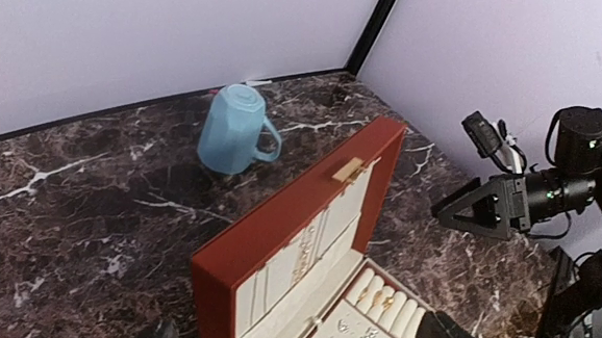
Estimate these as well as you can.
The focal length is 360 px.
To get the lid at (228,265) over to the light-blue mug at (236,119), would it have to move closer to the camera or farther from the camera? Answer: farther
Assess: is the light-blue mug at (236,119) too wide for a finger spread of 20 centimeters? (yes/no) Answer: no
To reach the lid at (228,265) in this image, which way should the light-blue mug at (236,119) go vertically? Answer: down
